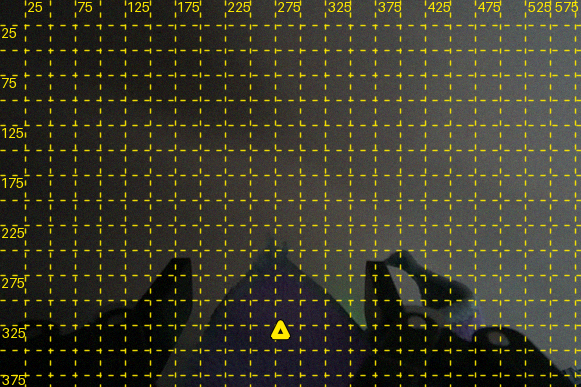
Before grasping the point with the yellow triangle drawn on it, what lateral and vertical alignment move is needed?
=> right: 0.2 centimetres, down: 0.3 centimetres
